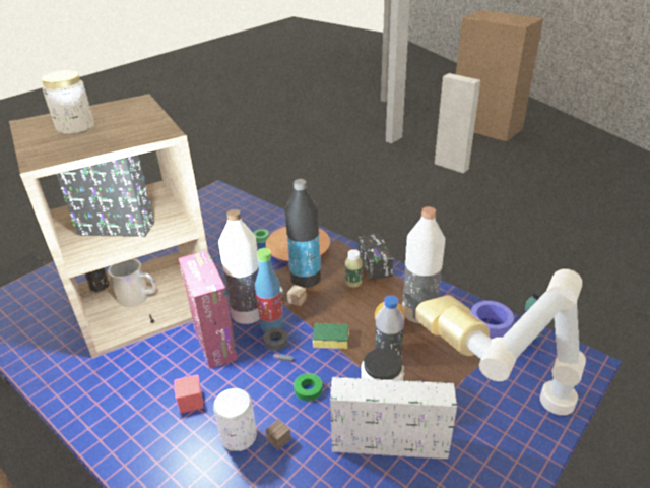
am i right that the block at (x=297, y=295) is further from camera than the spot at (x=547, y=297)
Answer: yep
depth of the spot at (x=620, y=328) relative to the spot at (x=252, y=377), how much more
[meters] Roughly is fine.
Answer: approx. 1.0 m
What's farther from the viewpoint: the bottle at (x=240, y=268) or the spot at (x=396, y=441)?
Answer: the bottle at (x=240, y=268)
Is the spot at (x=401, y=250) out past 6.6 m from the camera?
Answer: nope
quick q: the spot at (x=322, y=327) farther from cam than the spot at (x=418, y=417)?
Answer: yep
